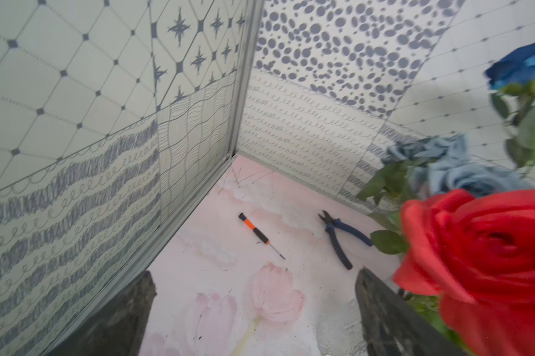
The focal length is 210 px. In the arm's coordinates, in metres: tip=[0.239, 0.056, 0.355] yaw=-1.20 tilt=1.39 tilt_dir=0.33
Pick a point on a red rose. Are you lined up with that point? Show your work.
Red rose: at (486, 260)
Going straight down, the gripper lands: below the picture
Gap right in the picture ≈ 0.113 m
Gap up in the picture ≈ 0.011 m
Picture right, in the arm's axes = (cos(yaw), sin(yaw)) = (cos(-1.20), sin(-1.20)) = (0.362, -0.932)
Picture up, in the arm's axes = (-sin(yaw), cos(yaw)) = (0.932, 0.362)
Move = gap right × picture right + gap up × picture up = 0.113 × (0.362, -0.932) + 0.011 × (0.932, 0.362) = (0.051, -0.101) m
Goal = tip + move = (0.239, 0.056) + (0.051, -0.101) = (0.290, -0.045) m
Distance to move = √(0.051² + (-0.101)²) = 0.113 m
Lined up (within 0.02 m)? 0.113 ≥ 0.02, so no
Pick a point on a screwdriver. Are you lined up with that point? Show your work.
Screwdriver: at (259, 234)
Going straight down, the gripper lands: below the picture
Gap right in the picture ≈ 0.085 m
Gap up in the picture ≈ 0.260 m
Picture right, in the arm's axes = (cos(yaw), sin(yaw)) = (cos(-1.20), sin(-1.20)) = (0.362, -0.932)
Picture up, in the arm's axes = (-sin(yaw), cos(yaw)) = (0.932, 0.362)
Move = gap right × picture right + gap up × picture up = 0.085 × (0.362, -0.932) + 0.260 × (0.932, 0.362) = (0.273, 0.015) m
Goal = tip + move = (0.239, 0.056) + (0.273, 0.015) = (0.512, 0.071) m
Distance to move = √(0.273² + 0.015²) = 0.273 m
Lined up (within 0.02 m)? 0.273 ≥ 0.02, so no
